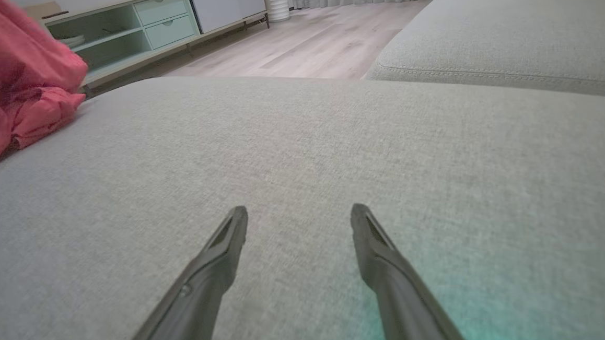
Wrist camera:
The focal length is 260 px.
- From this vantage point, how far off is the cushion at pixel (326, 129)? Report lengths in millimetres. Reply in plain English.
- Roughly 194 mm from the viewpoint.
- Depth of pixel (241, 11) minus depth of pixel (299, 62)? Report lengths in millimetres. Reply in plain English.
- It's 744 mm farther away.
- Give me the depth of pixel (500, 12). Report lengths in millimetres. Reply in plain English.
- I'd estimate 491 mm.
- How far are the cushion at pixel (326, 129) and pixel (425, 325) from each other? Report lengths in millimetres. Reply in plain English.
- Around 153 mm, point to point.
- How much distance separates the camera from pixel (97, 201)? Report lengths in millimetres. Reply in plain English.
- Somewhere near 170 mm.
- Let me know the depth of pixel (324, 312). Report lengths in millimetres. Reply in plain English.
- The depth is 92 mm.
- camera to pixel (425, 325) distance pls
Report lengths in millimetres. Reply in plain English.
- About 57 mm from the camera.
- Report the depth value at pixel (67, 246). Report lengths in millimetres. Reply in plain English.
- Depth: 142 mm.
